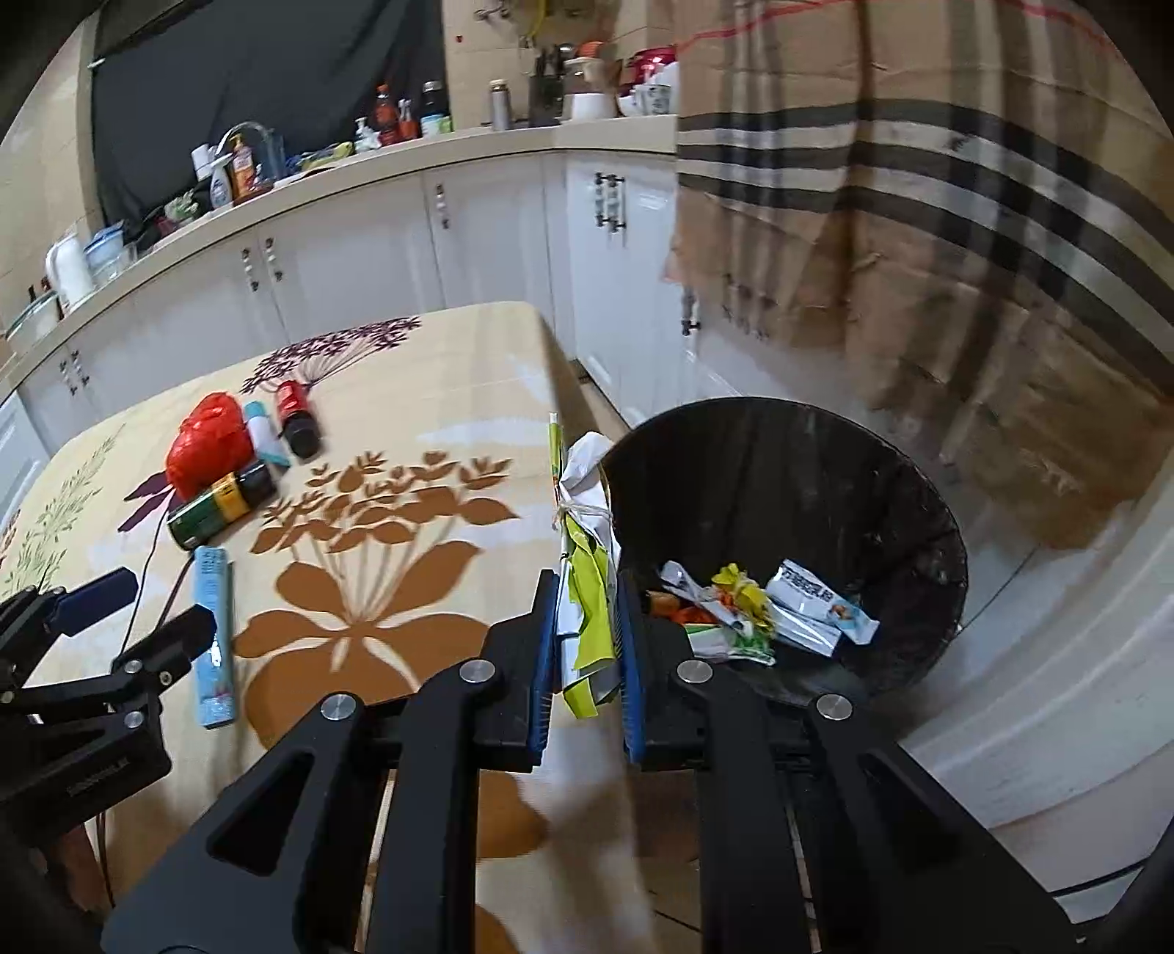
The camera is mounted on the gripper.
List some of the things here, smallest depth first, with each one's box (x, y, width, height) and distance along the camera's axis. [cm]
- dark green bottle: [167, 460, 110, 90], 18.3 cm
- red black bottle: [277, 380, 44, 80], 21.8 cm
- white blue wrapper: [764, 560, 115, 85], 33.6 cm
- black trash bin: [603, 398, 365, 305], 37.6 cm
- silver thermos bottle: [489, 79, 23, 52], 111.6 cm

